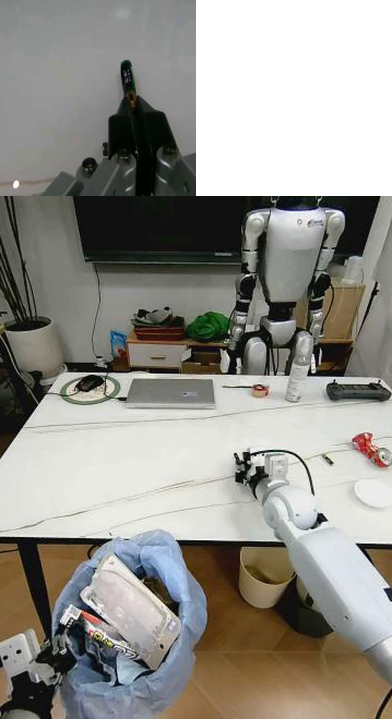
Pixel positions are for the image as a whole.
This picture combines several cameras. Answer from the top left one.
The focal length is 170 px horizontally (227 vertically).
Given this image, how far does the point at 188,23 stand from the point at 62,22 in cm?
15.7

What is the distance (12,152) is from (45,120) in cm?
2.9

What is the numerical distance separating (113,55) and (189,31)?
0.295 ft

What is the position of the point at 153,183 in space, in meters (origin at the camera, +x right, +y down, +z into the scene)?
(0.030, 0.035, 0.089)

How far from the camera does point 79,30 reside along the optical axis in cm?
21.3

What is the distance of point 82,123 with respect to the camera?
0.445 feet

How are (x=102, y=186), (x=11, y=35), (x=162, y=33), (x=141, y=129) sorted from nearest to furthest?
(x=102, y=186) < (x=141, y=129) < (x=162, y=33) < (x=11, y=35)

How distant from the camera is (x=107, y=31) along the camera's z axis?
0.204 metres

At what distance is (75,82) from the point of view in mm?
163

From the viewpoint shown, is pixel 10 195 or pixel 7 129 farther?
pixel 7 129

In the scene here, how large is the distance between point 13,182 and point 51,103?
0.055 metres

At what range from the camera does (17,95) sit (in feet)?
0.539

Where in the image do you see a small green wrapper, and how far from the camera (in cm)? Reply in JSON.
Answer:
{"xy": [127, 77], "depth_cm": 14.5}

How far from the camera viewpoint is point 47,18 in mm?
242

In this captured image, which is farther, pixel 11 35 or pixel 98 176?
pixel 11 35

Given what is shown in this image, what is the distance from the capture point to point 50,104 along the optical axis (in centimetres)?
15.2

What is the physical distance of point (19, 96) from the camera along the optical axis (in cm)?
16.3

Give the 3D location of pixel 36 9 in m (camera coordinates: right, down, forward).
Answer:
(-0.088, -0.096, 0.260)
